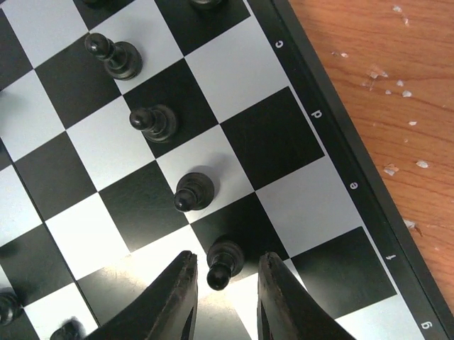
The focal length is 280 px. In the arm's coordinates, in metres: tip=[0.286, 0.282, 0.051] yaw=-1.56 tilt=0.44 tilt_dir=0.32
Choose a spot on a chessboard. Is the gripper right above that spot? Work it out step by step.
Chessboard: at (92, 224)
Where the gripper would land: (236, 247)
Gap right in the image ≈ -0.067 m
Gap up in the image ≈ 0.006 m
Image right, in the arm's axes = (cos(yaw), sin(yaw)) = (cos(-1.56), sin(-1.56)) = (0.011, -1.000)
Image up, in the arm's axes = (-sin(yaw), cos(yaw)) = (1.000, 0.011)
Move = gap right * image right + gap up * image up = -0.067 * (0.011, -1.000) + 0.006 * (1.000, 0.011) = (0.005, 0.067) m
Goal = tip + move = (0.286, 0.282) + (0.005, 0.067) = (0.291, 0.349) m
Distance to move = sqrt(0.005^2 + 0.067^2) = 0.067 m
Lined up (within 0.02 m)? 0.067 >= 0.02, so no
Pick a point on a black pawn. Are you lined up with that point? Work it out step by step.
Black pawn: at (122, 59)
Where the gripper would land: (236, 247)
Gap right in the image ≈ -0.043 m
Gap up in the image ≈ 0.074 m
Image right, in the arm's axes = (cos(yaw), sin(yaw)) = (cos(-1.56), sin(-1.56)) = (0.011, -1.000)
Image up, in the arm's axes = (-sin(yaw), cos(yaw)) = (1.000, 0.011)
Move = gap right * image right + gap up * image up = -0.043 * (0.011, -1.000) + 0.074 * (1.000, 0.011) = (0.074, 0.044) m
Goal = tip + move = (0.286, 0.282) + (0.074, 0.044) = (0.360, 0.326) m
Distance to move = sqrt(0.074^2 + 0.044^2) = 0.086 m
Lined up (within 0.02 m)? 0.086 >= 0.02, so no
